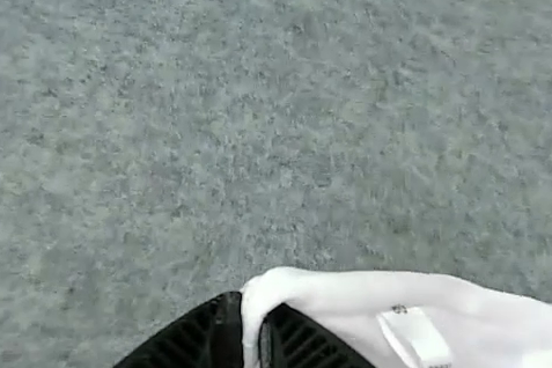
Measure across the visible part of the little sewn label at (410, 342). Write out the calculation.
Actual span ≈ 1.3 cm
Endpoints: (396, 353), (433, 326)
Span in the image = sqrt((433 - 396)^2 + (353 - 326)^2) = 46 px
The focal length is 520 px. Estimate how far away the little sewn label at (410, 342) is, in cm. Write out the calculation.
Depth = focal length * actual span / span in the image = 520 * 1.3 / 46 = 14.7 cm
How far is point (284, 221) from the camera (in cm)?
18.7
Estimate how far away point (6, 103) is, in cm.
19.0
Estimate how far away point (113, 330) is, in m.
0.160
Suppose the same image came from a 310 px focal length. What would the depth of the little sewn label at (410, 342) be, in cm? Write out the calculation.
Depth = focal length * actual span / span in the image = 310 * 1.3 / 46 = 8.8 cm
